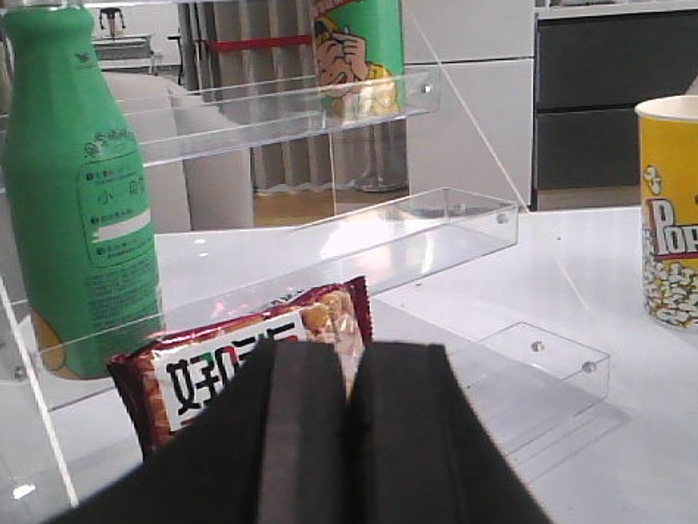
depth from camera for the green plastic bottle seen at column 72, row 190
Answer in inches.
The depth is 13.3 inches.

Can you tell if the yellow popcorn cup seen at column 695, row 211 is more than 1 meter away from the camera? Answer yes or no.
No

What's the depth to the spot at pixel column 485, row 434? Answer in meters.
That's 0.091 meters.

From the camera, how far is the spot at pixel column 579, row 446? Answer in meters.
Around 0.462 meters.

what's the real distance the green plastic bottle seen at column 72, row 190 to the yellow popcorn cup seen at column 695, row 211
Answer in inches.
Estimated: 17.7 inches.

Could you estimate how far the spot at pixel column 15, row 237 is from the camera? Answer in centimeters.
The depth is 36.0 centimeters.

